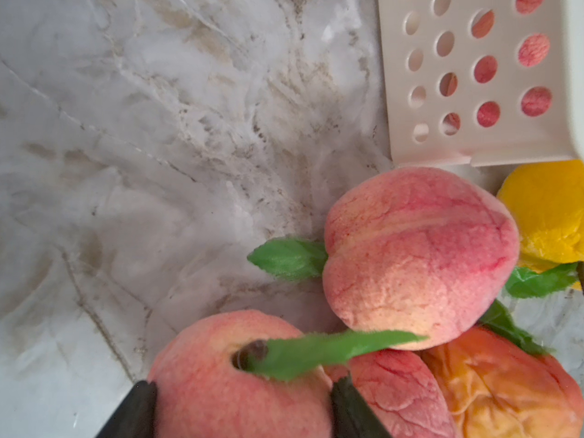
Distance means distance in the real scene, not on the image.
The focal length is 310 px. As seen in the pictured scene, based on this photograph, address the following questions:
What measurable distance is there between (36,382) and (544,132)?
0.190m

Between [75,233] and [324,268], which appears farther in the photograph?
[324,268]

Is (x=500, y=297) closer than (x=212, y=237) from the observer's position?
No

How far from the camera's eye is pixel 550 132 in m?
0.106

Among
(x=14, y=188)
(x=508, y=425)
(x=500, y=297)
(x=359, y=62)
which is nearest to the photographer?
(x=14, y=188)

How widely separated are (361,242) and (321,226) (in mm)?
43

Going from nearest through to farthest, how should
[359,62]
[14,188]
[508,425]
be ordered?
[14,188] → [508,425] → [359,62]

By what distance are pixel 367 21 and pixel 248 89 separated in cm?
7.4

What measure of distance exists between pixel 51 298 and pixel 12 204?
3.5 cm

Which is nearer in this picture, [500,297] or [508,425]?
[508,425]

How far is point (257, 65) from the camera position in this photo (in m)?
0.138

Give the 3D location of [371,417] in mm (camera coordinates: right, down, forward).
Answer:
(19, 45, 80)

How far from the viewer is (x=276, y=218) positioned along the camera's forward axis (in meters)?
0.147

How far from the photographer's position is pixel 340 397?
0.086 m

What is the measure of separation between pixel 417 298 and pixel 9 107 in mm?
151

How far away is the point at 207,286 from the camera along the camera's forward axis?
0.436 ft

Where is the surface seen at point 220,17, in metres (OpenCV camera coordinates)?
(-0.031, -0.080, 0.130)

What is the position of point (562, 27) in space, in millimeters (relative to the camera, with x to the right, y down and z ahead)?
(71, -48, 96)

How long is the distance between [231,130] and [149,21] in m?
0.050

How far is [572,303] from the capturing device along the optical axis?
0.262 m

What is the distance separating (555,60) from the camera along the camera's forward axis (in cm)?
10.0

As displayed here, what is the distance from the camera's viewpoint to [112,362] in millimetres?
116

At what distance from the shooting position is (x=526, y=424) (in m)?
0.134
